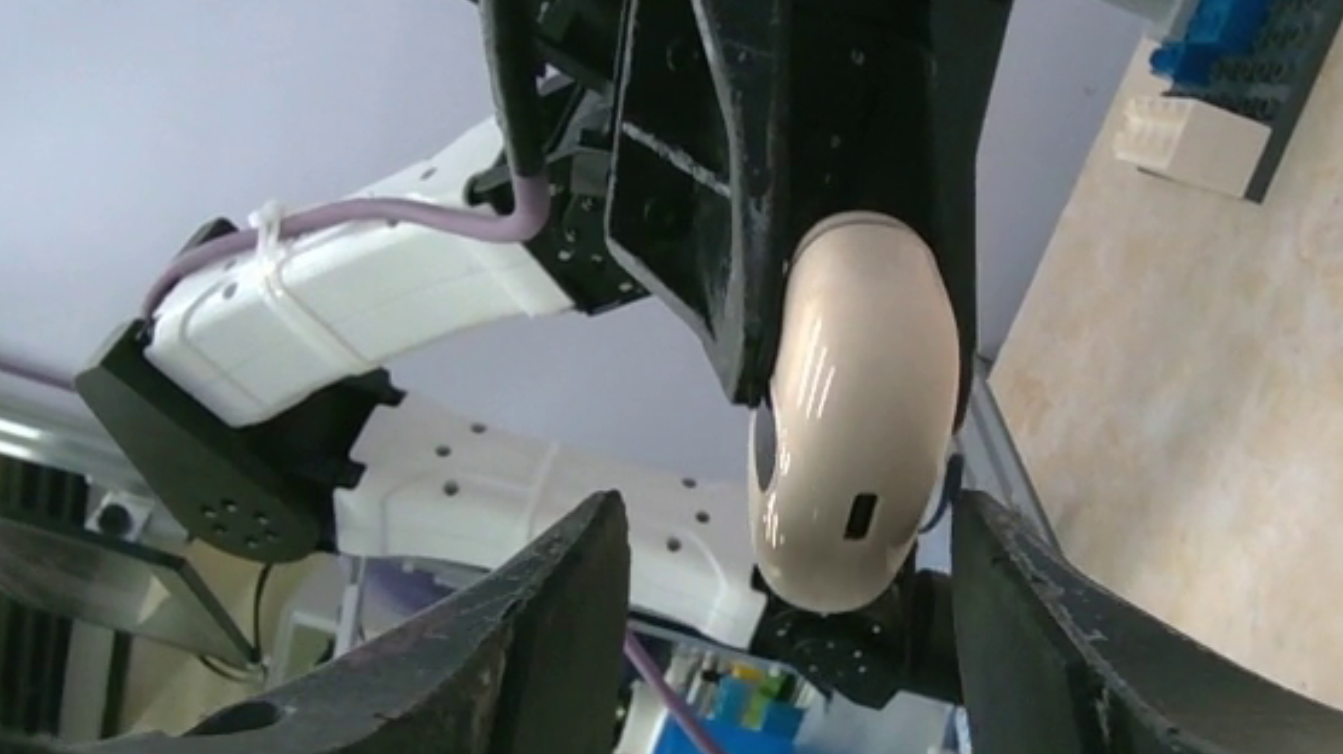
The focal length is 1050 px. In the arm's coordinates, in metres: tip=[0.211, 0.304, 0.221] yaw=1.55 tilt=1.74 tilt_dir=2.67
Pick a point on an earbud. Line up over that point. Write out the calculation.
Earbud: at (851, 426)
Spot straight below the gripper: (791, 511)
Error right in the picture ~ 0.021 m
Error up in the picture ~ -0.014 m (measured parallel to the ground, though from here the point appears above the landing spot)
Picture right, in the arm's axes = (cos(yaw), sin(yaw)) = (cos(1.55), sin(1.55)) = (0.021, 1.000)
Picture up, in the arm's axes = (-sin(yaw), cos(yaw)) = (-1.000, 0.021)
Move = error right * picture right + error up * picture up = 0.021 * (0.021, 1.000) + (-0.014) * (-1.000, 0.021) = (0.014, 0.021) m
New position = tip + move = (0.211, 0.304) + (0.014, 0.021) = (0.225, 0.325) m
Length of the move = sqrt(0.014**2 + 0.021**2) = 0.025 m
Lined up already (within 0.02 m)? 0.025 >= 0.02, so no
